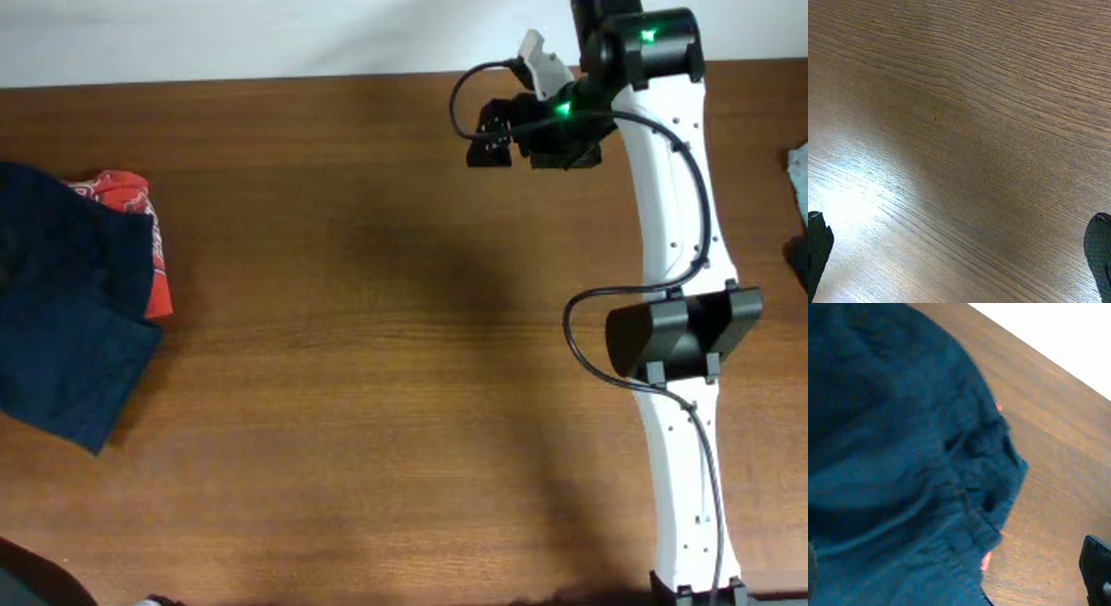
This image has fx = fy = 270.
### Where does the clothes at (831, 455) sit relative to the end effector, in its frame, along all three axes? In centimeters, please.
left by 6.9 centimetres, up by 0.2 centimetres, forward by 7.3 centimetres

